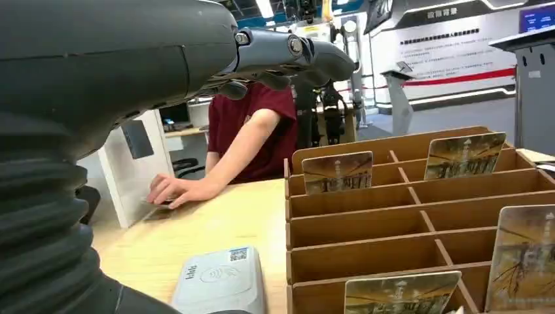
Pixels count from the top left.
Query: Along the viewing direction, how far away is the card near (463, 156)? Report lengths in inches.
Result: about 8.1 in
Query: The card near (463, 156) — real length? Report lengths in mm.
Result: about 52 mm
